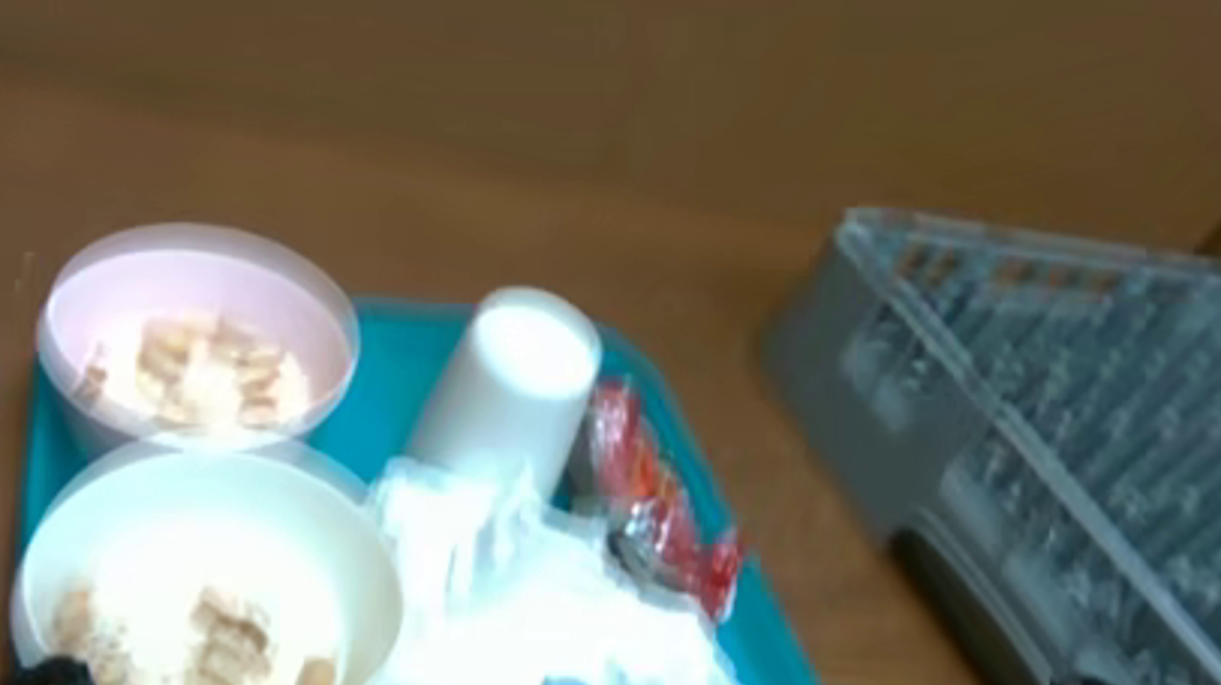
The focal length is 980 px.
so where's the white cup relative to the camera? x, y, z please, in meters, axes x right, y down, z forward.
(-0.030, 0.024, 0.396)
